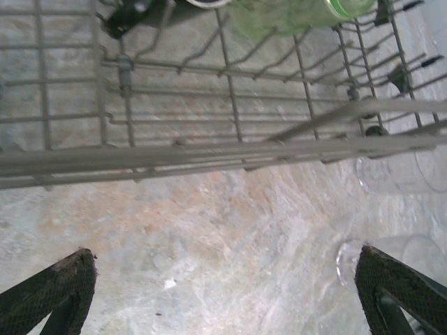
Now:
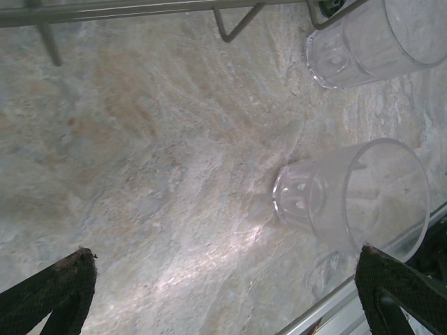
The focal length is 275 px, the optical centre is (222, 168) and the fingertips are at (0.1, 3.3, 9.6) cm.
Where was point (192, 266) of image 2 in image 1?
[287, 307]
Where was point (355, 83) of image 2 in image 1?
[386, 191]
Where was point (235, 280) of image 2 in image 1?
[311, 323]
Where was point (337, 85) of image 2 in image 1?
[374, 191]
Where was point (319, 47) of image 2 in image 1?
[365, 167]
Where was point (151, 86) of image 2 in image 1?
[272, 182]
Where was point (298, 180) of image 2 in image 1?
[352, 254]
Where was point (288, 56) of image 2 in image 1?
[346, 170]
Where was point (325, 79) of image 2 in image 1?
[368, 186]
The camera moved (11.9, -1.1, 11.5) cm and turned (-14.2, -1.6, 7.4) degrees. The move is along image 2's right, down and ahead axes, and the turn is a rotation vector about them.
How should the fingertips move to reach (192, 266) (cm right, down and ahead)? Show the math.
Same point in image 1: (287, 307)
Lens distortion: small
With the camera's turn undone = (287, 307) rotated by (14.2, 1.6, -7.4) degrees = (301, 221)
Shift in x = 301 - 192 = 109 px
Pixels from centre = 301 - 222 = 79 px
Depth = (focal length × move right - pixels from centre × move ahead) / shift = (275 × 11.9 - 79 × 11.5) / 109 = (3272.5 - 908.5) / 109 = 2364 / 109 = 21.7 cm
Right of the camera = (x - centre x) × depth / focal length = (192 - 222) × 21.7 / 275 = -2.4 cm
Down from the camera = (y - centre y) × depth / focal length = (266 - 168) × 21.7 / 275 = 7.7 cm
Offset = (right, down, depth) - fingertips = (-2.4, 7.7, 21.7) - (0.1, 3.3, 9.6) = (-2.5, 4.4, 12.1) cm
Is that point where the fingertips would close? no
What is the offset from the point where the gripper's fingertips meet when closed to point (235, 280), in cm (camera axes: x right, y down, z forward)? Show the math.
Same point in image 1: (311, 323)
Lens distortion: small
With the camera's turn undone = (311, 323) rotated by (14.2, 1.6, -7.4) degrees = (324, 232)
Shift in x = 324 - 235 = 89 px
Pixels from centre = 324 - 222 = 102 px
Depth = (focal length × move right - pixels from centre × move ahead) / shift = (275 × 11.9 - 102 × 11.5) / 89 = (3272.5 - 1173) / 89 = 2099.5 / 89 = 23.6 cm
Right of the camera = (x - centre x) × depth / focal length = (235 - 222) × 23.6 / 275 = 1.1 cm
Down from the camera = (y - centre y) × depth / focal length = (280 - 168) × 23.6 / 275 = 9.6 cm
Offset = (right, down, depth) - fingertips = (1.1, 9.6, 23.6) - (0.1, 3.3, 9.6) = (1.0, 6.3, 14.0) cm
Is that point where the fingertips would close? no
